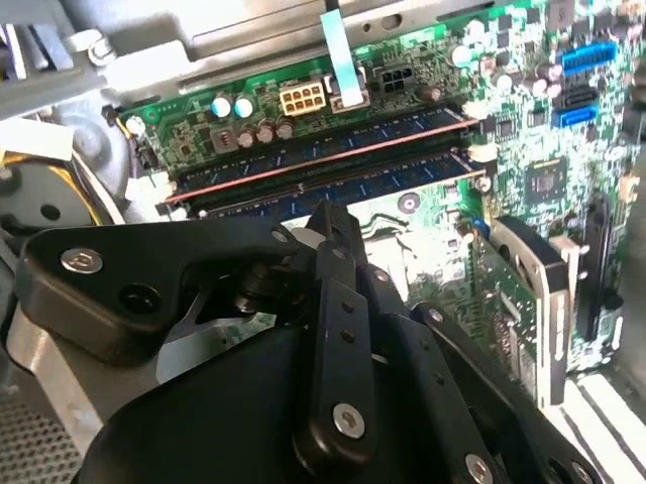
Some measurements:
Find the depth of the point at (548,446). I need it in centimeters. 8.1
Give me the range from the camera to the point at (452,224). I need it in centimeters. 21.9
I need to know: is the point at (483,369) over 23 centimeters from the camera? no
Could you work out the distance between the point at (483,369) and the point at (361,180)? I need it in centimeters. 10.7
